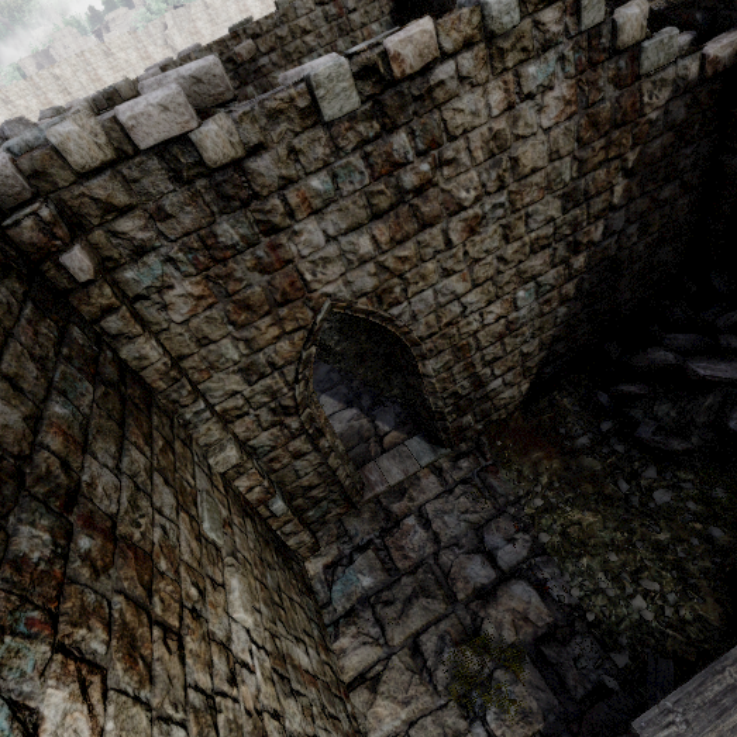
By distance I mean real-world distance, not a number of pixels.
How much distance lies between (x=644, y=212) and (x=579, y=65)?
9.08 ft

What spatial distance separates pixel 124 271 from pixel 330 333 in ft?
26.2

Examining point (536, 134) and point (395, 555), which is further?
point (395, 555)

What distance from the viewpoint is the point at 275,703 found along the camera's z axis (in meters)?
4.51

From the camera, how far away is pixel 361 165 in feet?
16.0

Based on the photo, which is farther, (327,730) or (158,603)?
(327,730)

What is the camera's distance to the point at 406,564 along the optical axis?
294 inches

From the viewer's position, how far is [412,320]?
644cm

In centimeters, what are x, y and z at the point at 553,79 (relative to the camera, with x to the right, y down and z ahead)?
(219, -343, 514)

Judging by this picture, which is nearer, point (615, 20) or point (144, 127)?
point (144, 127)

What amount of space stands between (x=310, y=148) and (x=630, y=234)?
5.42 meters

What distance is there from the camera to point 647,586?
6.18 m

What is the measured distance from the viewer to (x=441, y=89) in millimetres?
4751

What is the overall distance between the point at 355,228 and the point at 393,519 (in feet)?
16.9

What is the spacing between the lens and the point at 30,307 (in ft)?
12.0

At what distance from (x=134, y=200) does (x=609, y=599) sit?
7.57 metres

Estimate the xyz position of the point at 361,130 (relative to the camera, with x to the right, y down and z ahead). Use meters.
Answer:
(-0.07, -2.55, 4.68)

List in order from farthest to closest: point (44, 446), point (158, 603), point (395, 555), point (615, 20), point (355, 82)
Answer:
point (395, 555)
point (615, 20)
point (355, 82)
point (158, 603)
point (44, 446)

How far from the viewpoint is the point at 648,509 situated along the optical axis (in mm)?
6759

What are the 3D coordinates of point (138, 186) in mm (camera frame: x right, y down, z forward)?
(-2198, -1752, 4263)

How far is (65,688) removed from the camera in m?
2.40

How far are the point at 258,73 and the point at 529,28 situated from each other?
9.62 metres

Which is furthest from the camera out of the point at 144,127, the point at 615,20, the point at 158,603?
the point at 615,20
